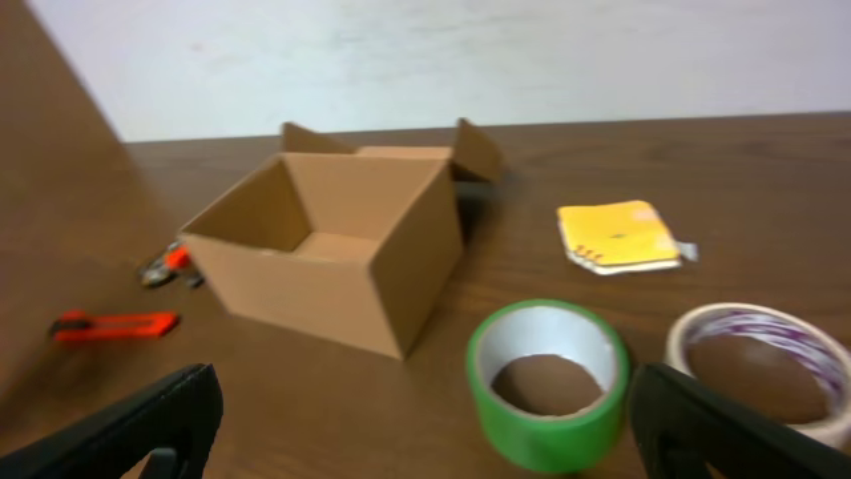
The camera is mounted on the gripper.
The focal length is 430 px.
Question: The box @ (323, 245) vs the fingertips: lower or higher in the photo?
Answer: Higher

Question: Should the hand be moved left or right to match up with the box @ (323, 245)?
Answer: Left

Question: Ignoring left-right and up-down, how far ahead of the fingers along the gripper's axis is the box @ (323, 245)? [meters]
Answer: 0.348 meters

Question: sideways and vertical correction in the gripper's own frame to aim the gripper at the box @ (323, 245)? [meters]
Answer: 0.108 meters left, then 0.130 meters down

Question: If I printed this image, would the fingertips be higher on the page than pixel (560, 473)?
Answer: Yes

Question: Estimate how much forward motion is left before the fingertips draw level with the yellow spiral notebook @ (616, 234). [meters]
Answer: 0.253 meters

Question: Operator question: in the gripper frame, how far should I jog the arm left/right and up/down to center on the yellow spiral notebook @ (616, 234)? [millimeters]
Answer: 158 millimeters right, then 74 millimeters down

